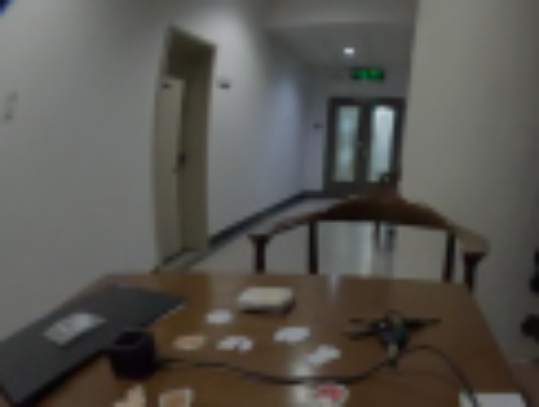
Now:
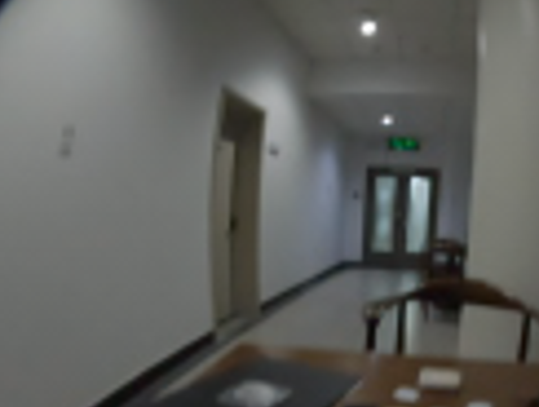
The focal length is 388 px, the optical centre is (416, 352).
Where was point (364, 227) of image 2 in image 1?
[325, 157]
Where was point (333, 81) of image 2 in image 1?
[292, 15]
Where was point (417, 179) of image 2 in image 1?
[381, 108]
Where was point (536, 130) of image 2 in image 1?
[475, 40]
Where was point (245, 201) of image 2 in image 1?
[193, 135]
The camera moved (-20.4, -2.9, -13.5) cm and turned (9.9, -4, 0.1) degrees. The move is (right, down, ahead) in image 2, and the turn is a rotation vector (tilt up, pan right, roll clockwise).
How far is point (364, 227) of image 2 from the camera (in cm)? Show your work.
Same point in image 1: (325, 157)
Lens distortion: too large to triangulate
Estimated depth: about 671.0 cm
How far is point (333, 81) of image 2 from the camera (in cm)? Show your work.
Same point in image 1: (292, 15)
Lens distortion: too large to triangulate
Estimated depth: about 377.1 cm
